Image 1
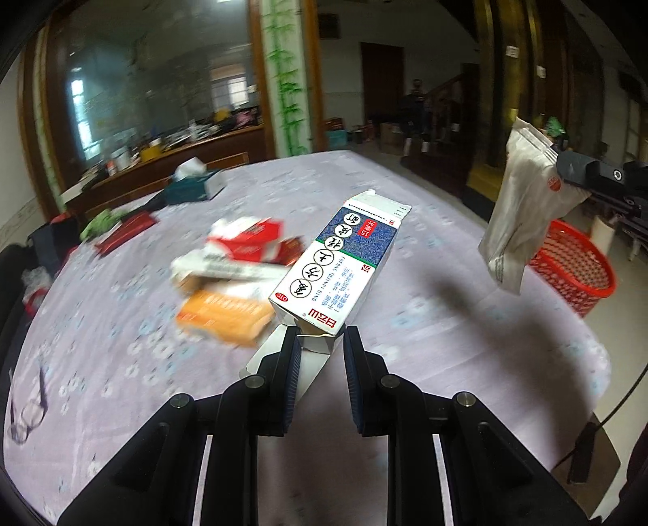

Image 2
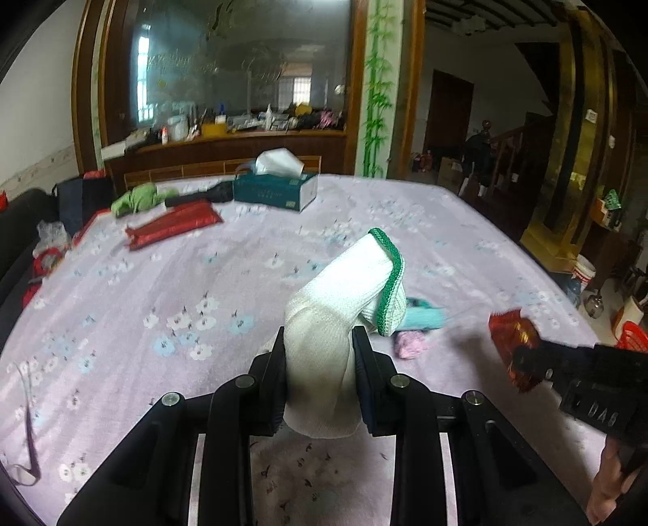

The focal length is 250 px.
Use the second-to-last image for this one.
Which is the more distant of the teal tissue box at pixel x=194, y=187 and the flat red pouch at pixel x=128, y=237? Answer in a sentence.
I think the teal tissue box.
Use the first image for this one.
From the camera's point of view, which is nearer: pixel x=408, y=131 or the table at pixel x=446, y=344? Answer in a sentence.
The table at pixel x=446, y=344 is nearer.
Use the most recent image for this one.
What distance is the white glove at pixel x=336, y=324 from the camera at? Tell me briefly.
Approximately 92 millimeters.
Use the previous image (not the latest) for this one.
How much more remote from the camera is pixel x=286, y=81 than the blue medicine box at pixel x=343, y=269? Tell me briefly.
Just about 880 millimeters.
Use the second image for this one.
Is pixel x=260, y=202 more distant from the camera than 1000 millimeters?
No.
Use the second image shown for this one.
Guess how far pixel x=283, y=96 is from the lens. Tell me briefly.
Roughly 905 millimeters.
